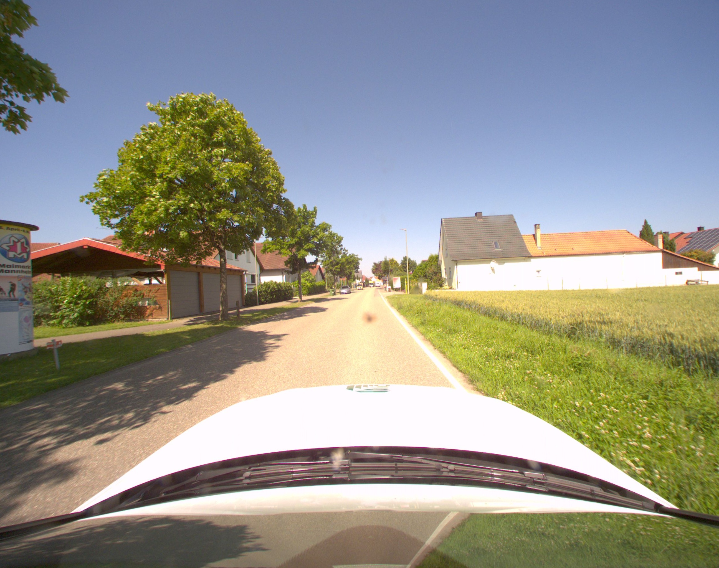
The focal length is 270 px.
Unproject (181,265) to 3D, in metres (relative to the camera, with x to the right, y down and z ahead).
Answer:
(-9.36, -0.85, 13.74)

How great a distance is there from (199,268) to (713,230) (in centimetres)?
7873

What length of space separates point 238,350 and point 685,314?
36.9 ft

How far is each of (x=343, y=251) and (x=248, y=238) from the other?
35511mm

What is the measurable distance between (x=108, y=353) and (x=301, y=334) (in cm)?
486

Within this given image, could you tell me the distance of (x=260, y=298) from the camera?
25470mm

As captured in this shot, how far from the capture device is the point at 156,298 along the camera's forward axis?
14365 mm

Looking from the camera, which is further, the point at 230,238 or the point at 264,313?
the point at 264,313

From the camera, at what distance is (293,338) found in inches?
310

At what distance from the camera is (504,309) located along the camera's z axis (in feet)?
30.4

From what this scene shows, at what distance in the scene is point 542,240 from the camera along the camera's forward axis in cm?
3349

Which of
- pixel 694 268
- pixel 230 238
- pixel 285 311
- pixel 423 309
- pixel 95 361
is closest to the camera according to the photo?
pixel 95 361

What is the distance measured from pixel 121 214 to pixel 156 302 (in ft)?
21.2

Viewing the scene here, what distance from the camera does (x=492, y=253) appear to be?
107 ft

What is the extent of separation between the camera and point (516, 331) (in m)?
6.93

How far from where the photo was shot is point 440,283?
34.8 m

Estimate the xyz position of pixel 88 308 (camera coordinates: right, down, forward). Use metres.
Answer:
(-13.20, 1.22, 12.85)

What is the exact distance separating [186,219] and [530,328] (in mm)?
11396

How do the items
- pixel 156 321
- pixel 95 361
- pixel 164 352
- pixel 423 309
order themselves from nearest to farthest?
pixel 95 361 < pixel 164 352 < pixel 423 309 < pixel 156 321

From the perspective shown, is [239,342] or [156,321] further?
[156,321]

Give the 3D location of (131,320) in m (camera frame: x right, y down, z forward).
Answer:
(-12.45, 2.01, 14.40)

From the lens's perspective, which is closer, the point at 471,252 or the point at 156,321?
the point at 156,321

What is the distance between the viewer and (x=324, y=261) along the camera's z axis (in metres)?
50.3
